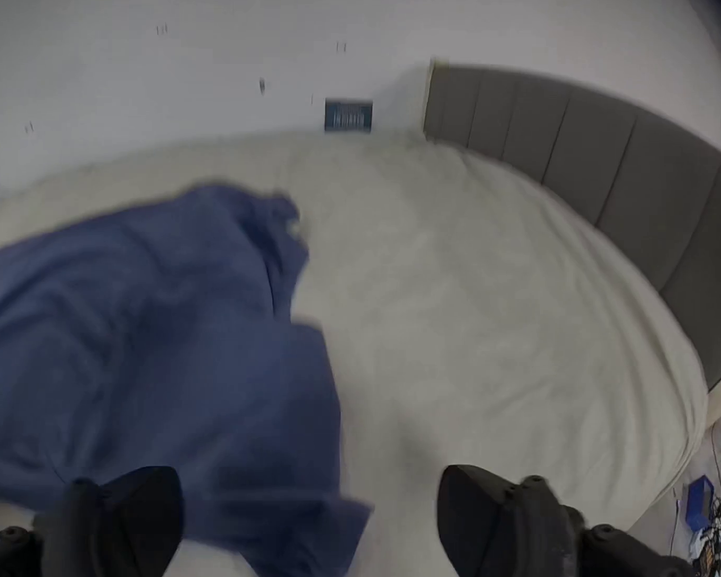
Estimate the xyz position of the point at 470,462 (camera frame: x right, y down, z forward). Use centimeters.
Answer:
(7.5, 10.8, 16.2)

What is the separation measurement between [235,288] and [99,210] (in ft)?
1.29

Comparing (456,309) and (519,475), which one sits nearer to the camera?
(519,475)

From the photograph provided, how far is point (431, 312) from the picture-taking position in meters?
0.26

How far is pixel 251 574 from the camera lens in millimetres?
95

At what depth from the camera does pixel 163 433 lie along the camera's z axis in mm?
138

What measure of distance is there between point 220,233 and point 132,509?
276mm

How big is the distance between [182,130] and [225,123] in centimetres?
16.2

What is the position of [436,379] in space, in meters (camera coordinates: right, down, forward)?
(0.057, 0.065, 0.210)

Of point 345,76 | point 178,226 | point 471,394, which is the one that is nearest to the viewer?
point 471,394

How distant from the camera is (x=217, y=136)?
0.92 meters

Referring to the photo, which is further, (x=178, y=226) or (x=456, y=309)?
(x=178, y=226)

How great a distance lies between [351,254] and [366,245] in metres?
0.03

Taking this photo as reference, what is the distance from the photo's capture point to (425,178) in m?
0.53

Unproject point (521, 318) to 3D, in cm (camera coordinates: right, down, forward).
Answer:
(16.3, 2.4, 27.5)

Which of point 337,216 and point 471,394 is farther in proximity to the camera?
point 337,216

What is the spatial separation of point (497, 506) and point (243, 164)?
0.63 metres

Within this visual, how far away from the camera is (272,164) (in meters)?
0.54

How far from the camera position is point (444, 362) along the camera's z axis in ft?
0.73

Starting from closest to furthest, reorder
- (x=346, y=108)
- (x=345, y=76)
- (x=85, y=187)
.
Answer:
(x=85, y=187) < (x=345, y=76) < (x=346, y=108)

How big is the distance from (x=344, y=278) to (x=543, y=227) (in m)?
0.35

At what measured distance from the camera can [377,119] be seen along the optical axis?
1049 millimetres

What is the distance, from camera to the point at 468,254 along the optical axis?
1.130 feet
